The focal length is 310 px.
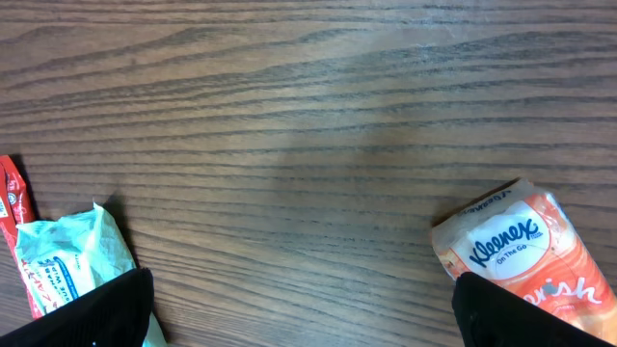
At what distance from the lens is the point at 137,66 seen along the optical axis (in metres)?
0.179

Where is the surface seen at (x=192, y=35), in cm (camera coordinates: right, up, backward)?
(-6.1, 7.4, -16.8)

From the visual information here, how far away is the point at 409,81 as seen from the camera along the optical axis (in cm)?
14.8

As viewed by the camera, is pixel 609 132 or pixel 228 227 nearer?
pixel 609 132

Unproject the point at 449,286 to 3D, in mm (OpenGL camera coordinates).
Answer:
(77, -61, -165)

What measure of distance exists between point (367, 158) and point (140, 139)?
5.36 inches

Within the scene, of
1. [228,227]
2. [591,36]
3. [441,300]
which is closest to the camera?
[591,36]

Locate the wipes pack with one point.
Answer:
[67,260]

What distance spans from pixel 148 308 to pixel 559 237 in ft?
0.494

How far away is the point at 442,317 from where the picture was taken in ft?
0.557

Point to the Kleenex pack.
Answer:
(525,252)

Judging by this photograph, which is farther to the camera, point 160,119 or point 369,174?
point 160,119

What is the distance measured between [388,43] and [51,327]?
153mm

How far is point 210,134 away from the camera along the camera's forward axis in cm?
17.8

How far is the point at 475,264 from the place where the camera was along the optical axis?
0.135 m

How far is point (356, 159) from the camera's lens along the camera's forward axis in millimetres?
162

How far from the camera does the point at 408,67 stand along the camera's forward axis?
5.79 inches

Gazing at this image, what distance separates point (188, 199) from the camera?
0.191 metres

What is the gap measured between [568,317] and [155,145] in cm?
22.1
